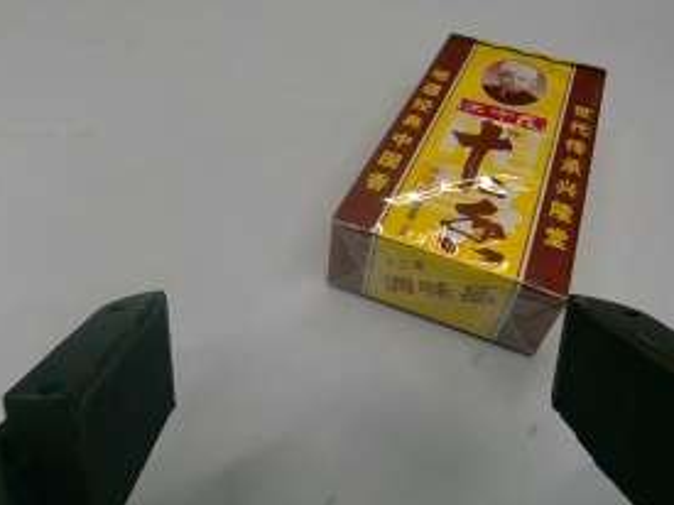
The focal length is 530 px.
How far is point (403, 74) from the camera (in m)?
0.23
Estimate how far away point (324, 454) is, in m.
0.12
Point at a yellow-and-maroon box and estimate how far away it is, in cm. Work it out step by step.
Pixel: (457, 219)
Edge pixels: (370, 164), (582, 215)
Size in pixels = sqrt((582 - 370)**2 + (215 - 164)**2) = 218 px
Physical size ~ 5.7 cm
Depth = focal length * physical size / size in pixels = 530 * 5.7 / 218 = 13.9 cm
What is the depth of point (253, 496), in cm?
11.2
